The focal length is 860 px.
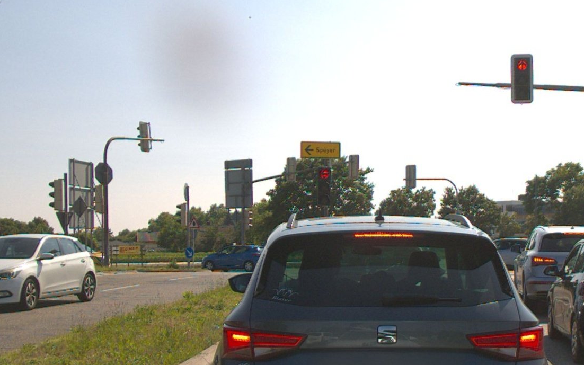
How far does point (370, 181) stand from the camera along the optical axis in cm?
7115

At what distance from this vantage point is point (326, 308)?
394cm

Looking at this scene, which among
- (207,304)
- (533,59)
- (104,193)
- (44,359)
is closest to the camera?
(44,359)

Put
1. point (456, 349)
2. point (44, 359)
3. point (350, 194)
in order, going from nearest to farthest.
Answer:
point (456, 349)
point (44, 359)
point (350, 194)

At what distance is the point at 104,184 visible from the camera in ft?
122

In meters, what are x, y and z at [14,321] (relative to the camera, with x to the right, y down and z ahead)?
(-4.68, 2.26, 14.76)

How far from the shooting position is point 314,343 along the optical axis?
3.88 metres

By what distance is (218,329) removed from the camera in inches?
476

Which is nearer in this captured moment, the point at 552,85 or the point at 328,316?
the point at 328,316

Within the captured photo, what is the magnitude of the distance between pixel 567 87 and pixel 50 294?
1553cm

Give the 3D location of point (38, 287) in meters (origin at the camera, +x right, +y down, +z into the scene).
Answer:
(-5.05, 2.02, 17.42)

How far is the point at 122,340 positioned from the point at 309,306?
7.12 metres

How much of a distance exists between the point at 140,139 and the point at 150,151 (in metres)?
1.41

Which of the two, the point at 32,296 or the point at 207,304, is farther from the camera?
the point at 32,296

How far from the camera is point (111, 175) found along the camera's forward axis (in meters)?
37.7

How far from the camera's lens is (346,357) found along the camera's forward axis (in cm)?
394

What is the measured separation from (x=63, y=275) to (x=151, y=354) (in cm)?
955

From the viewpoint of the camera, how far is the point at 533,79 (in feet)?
81.1

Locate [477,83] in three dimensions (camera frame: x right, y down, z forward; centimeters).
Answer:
(554, -282, 2543)

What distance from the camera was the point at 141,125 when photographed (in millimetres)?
41139

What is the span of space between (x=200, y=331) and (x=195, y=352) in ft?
5.24

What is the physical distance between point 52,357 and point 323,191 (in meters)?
57.8

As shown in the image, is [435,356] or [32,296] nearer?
[435,356]
